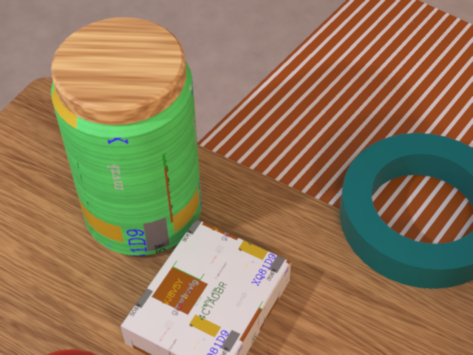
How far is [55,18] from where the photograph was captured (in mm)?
2032

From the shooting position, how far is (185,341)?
49.5 cm

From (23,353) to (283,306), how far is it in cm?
16.8

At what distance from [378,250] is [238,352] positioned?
11.5cm

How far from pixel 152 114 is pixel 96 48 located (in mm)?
55

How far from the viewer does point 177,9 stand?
80.69 inches

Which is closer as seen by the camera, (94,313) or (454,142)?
(94,313)

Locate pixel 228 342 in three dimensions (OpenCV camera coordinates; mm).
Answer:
(-5, 98, 495)

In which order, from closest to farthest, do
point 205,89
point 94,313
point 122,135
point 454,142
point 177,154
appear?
point 122,135 < point 177,154 < point 94,313 < point 454,142 < point 205,89

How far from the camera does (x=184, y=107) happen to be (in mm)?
476

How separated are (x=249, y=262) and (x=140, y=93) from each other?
0.140 m

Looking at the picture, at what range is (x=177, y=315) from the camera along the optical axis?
1.660 feet

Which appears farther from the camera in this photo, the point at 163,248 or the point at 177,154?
the point at 163,248

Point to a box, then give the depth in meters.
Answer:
(207, 296), 0.514 meters

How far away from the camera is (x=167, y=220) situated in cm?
53.4

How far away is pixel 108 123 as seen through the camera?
457mm

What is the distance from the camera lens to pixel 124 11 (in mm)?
2046

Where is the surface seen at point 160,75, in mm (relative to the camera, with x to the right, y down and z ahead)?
(-42, -57, 463)
